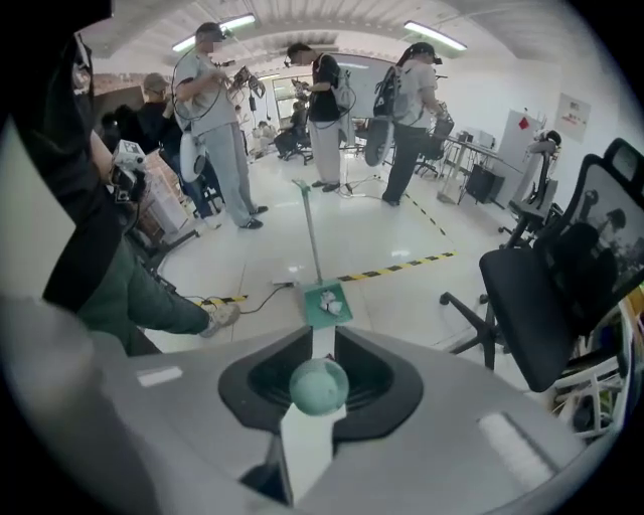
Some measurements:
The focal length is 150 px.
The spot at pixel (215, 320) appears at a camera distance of 76.7 cm.
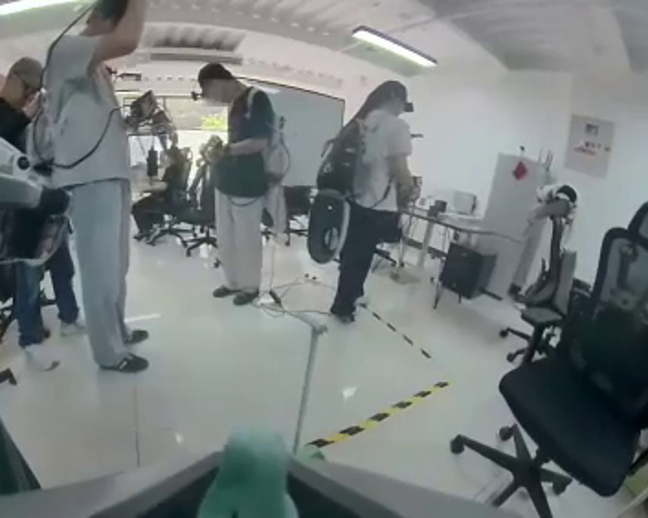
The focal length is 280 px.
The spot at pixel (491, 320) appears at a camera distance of 265.8 cm.
